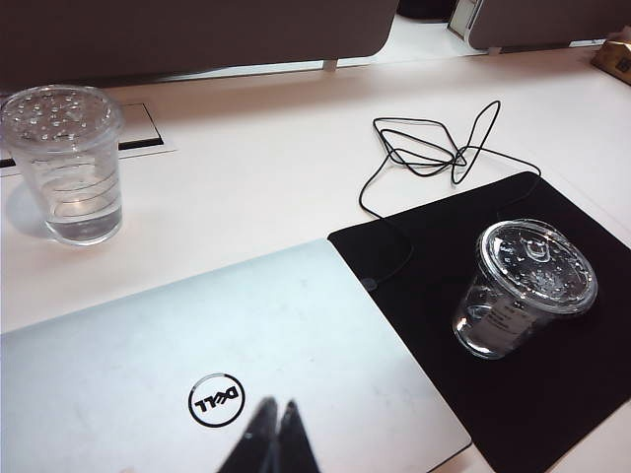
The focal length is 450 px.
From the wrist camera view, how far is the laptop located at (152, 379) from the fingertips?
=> Distance is 0.276 m.
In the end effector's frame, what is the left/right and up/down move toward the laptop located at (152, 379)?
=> Move 0.120 m to the left and 0.176 m down.
